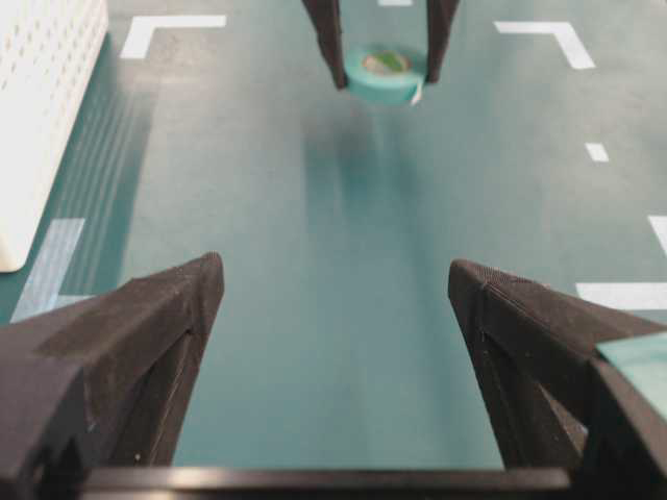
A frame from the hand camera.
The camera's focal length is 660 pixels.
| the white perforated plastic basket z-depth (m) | 0.374 |
